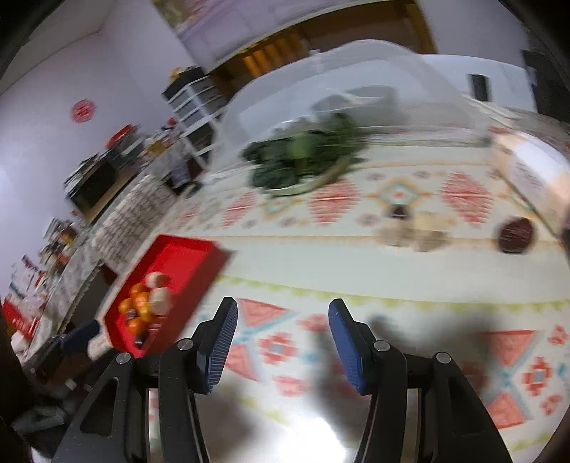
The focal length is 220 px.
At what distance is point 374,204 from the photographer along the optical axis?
24.8 cm

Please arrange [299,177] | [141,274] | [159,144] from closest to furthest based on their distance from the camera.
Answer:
[299,177] → [141,274] → [159,144]

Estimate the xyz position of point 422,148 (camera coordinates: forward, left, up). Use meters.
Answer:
(0.278, -0.231, 0.160)

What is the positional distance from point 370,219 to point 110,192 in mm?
1539

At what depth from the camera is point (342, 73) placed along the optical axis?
1.141ft

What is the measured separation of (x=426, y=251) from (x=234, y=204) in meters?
0.346

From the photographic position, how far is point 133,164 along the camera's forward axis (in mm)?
1281

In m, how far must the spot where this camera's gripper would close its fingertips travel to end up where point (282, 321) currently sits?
0.083

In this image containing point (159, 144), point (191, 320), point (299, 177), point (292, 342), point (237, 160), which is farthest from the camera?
point (159, 144)

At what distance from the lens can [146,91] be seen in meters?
1.405

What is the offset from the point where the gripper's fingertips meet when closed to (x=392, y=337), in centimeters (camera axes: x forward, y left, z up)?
(1.7, -8.6, -3.5)

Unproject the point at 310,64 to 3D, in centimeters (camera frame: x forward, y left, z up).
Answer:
(36.1, -6.3, 40.3)

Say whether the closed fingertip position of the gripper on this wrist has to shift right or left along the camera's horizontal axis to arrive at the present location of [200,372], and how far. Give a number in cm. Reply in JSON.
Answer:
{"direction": "left", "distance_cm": 3.1}

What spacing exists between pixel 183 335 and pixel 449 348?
0.288m

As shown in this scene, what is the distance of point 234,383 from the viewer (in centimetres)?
17.6

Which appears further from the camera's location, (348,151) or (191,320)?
(348,151)

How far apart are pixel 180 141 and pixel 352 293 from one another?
69.55 inches

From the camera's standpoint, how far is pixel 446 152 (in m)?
0.247

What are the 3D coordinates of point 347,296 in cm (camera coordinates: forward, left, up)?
(19.0, -6.0, -4.6)

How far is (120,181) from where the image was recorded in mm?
1148

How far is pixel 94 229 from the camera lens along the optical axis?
978mm

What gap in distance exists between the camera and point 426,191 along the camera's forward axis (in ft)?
0.726

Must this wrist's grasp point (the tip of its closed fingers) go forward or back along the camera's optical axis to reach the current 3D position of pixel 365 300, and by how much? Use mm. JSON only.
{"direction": "forward", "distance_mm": 50}

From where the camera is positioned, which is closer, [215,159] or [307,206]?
[307,206]

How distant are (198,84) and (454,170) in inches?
63.27

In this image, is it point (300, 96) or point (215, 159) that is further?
point (215, 159)

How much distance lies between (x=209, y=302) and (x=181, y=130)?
169.5 centimetres
